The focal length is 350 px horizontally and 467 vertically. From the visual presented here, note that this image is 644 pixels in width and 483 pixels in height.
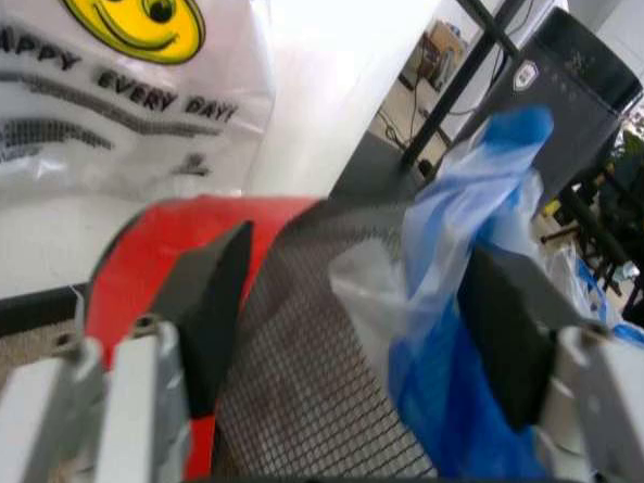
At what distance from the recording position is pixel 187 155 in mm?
401

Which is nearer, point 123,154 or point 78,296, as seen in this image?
point 123,154

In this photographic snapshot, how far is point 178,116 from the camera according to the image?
36.0 centimetres

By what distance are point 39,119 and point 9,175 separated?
1.84 inches

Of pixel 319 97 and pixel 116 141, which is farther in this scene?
pixel 319 97

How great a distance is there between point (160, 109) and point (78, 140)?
8.3cm

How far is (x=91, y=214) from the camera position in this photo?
41.5cm

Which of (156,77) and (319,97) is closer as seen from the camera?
(156,77)

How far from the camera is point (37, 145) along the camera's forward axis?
32.2 centimetres

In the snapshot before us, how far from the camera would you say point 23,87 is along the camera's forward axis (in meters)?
0.291

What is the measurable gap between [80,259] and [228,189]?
202 millimetres

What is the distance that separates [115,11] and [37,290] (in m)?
0.302

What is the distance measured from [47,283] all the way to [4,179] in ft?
0.528

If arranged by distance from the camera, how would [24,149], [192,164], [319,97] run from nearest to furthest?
[24,149] → [192,164] → [319,97]

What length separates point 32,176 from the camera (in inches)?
12.97

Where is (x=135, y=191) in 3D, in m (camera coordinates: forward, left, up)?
(0.397, 0.213, 0.043)

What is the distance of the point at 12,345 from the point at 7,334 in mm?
12

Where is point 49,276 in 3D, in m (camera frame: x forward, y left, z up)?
(0.431, 0.341, -0.033)

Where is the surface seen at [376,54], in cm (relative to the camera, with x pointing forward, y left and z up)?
(60.0, -9.3, 23.9)

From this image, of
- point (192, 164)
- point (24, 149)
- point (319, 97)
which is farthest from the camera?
point (319, 97)

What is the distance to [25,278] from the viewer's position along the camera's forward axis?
0.409 meters

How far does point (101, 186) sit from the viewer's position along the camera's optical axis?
0.380m

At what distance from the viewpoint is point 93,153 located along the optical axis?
0.351 meters
